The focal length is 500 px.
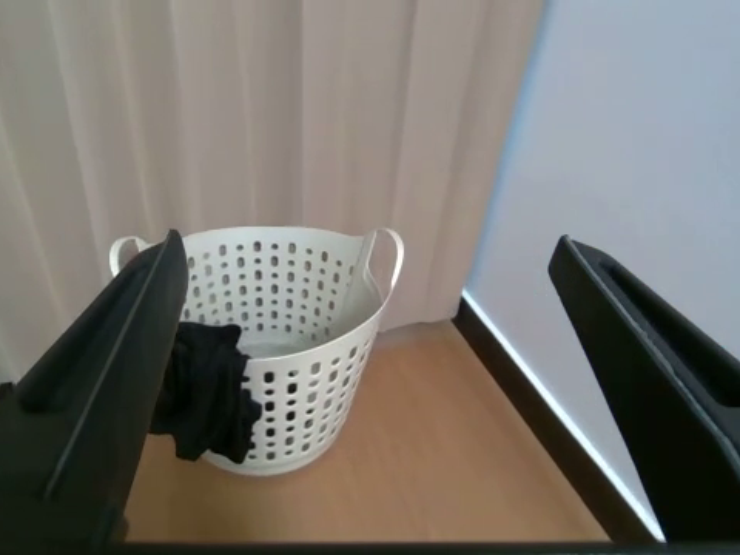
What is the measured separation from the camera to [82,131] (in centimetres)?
74.0

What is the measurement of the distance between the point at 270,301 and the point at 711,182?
0.788 m

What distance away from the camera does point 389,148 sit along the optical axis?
3.125 ft

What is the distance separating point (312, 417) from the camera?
0.814 m

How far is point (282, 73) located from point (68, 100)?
1.075 feet

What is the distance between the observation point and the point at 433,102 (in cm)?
93.1

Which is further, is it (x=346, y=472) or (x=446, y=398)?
(x=446, y=398)

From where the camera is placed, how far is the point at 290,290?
3.500 ft

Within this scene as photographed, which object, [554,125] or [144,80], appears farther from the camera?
[554,125]

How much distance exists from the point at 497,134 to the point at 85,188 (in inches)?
29.73

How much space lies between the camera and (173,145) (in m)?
0.824

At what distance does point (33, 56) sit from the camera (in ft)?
2.211

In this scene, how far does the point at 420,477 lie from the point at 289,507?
0.246 metres

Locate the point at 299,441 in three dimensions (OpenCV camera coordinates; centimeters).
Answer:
(-11.8, 27.6, 84.1)

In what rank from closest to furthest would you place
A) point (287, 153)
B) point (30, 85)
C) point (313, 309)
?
1. point (30, 85)
2. point (287, 153)
3. point (313, 309)

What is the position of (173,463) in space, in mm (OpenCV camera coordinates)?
(-362, 343, 903)

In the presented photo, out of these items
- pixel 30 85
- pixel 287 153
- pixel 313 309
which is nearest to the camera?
pixel 30 85

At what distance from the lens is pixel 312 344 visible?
3.668 ft

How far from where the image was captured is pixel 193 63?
76.0 cm

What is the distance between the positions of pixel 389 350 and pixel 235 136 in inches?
24.11

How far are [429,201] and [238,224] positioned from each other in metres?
0.394

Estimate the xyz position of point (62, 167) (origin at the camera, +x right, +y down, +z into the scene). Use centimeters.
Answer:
(-49.0, -17.6, 76.8)
